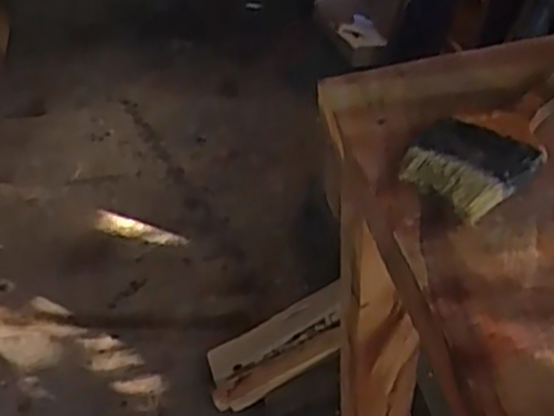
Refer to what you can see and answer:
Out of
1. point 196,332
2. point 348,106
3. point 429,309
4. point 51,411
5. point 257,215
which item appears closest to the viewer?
point 429,309

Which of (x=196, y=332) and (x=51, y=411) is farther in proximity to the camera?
(x=196, y=332)

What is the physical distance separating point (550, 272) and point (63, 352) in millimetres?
1310

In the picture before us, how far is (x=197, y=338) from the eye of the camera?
1.480 meters

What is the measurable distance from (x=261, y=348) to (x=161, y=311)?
0.285m

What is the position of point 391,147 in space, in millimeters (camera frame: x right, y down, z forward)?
(61, -32, 388)

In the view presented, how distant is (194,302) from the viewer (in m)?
1.569

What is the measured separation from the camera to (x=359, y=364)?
0.509m

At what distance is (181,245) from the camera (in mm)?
1687

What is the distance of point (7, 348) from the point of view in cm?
148.4

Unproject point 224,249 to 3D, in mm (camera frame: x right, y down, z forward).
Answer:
(-124, 98, 1720)

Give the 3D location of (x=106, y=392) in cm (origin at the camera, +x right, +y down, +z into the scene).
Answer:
(-31.8, 34.4, 135.2)

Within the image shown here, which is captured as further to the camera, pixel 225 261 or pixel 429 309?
pixel 225 261

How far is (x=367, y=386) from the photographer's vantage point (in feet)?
1.701

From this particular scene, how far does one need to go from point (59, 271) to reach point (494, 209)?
5.015 ft

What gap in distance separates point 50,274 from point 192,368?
503 millimetres

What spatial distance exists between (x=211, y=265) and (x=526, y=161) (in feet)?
4.387

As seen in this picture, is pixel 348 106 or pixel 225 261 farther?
pixel 225 261

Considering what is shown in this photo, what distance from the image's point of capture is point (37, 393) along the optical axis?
53.46 inches

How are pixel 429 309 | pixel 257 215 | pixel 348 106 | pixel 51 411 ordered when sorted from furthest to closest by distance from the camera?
1. pixel 257 215
2. pixel 51 411
3. pixel 348 106
4. pixel 429 309

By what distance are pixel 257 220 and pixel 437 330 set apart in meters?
1.494

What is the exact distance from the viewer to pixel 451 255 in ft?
1.044

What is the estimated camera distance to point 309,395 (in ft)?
4.183
